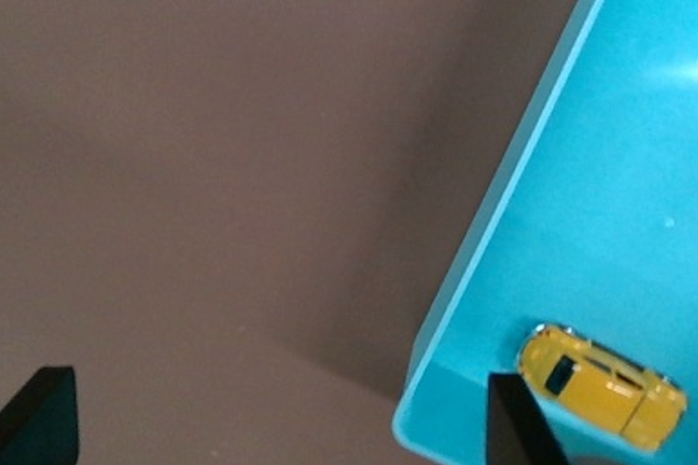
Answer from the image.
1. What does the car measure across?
around 4.5 centimetres
